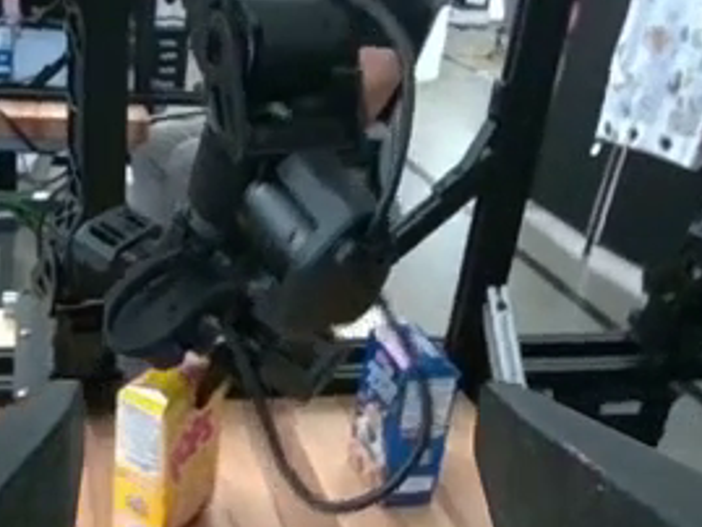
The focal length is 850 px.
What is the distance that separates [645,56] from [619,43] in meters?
0.14

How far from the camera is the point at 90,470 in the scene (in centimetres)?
64.3

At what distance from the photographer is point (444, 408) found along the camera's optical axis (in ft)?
2.10

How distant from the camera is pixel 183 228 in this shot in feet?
1.55

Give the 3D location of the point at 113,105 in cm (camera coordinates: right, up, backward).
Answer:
(-17.9, 11.9, -61.9)

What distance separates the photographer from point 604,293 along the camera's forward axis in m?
3.57

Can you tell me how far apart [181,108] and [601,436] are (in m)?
1.85

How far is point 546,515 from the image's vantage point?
92 mm

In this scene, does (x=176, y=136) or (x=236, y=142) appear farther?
(x=176, y=136)

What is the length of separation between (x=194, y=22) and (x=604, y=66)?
3603 millimetres

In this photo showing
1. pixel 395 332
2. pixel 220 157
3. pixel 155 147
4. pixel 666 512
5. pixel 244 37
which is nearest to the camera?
pixel 666 512

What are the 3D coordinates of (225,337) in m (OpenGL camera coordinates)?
(-0.075, -0.044, -0.491)

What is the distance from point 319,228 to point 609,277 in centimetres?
346.1

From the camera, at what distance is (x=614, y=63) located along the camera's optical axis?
3769 millimetres

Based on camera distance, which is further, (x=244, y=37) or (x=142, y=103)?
(x=142, y=103)

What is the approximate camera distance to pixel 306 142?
0.42 meters

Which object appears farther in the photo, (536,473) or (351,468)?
(351,468)

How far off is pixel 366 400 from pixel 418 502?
8.8 cm

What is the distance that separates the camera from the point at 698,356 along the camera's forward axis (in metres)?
0.95

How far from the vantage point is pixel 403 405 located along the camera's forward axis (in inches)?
24.78

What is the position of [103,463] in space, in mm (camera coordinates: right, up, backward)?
(-199, -160, -655)

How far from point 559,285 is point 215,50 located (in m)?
3.26

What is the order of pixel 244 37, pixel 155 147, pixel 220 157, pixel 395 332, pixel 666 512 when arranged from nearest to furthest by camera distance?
1. pixel 666 512
2. pixel 244 37
3. pixel 220 157
4. pixel 395 332
5. pixel 155 147
